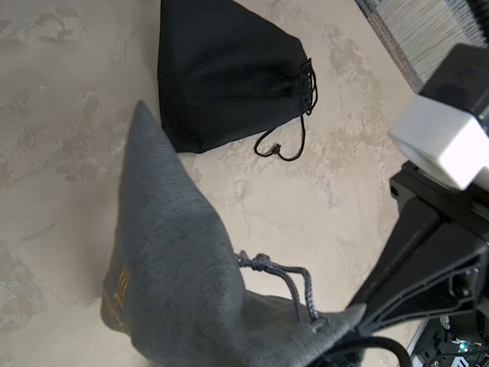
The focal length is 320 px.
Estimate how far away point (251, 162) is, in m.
0.465
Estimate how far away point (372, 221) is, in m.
0.540
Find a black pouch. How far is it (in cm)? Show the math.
Location: (237, 81)
Edge pixels: (158, 56), (310, 61)
Apparent size = sqrt((310 - 158)^2 + (61 - 56)^2) = 152 px
True size ≈ 19.3 cm
Depth = focal length * true size / apparent size = 320 * 19.3 / 152 = 40.6 cm
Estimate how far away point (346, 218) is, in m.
0.519
